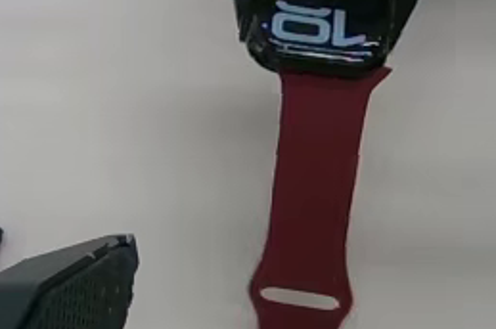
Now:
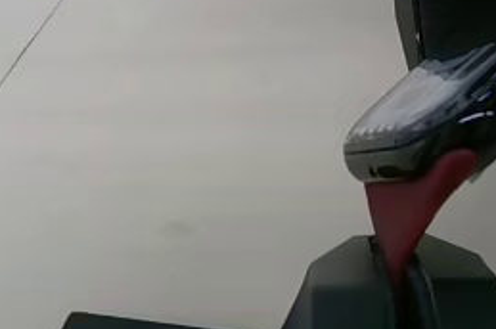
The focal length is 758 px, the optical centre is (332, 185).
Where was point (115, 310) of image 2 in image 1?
out of view
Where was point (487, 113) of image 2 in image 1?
moved
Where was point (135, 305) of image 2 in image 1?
out of view
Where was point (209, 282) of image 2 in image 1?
out of view
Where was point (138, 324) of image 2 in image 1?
out of view
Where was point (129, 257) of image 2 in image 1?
out of view
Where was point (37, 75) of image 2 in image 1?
out of view
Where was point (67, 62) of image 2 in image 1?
out of view
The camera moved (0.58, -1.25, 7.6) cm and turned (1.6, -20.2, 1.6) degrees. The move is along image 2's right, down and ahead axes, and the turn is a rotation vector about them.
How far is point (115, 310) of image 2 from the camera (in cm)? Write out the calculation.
In image 1: out of view, so can't triangulate
Depth ≈ 21.8 cm
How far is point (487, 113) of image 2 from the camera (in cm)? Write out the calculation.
In image 1: it moved, so can't triangulate
Depth ≈ 8.4 cm
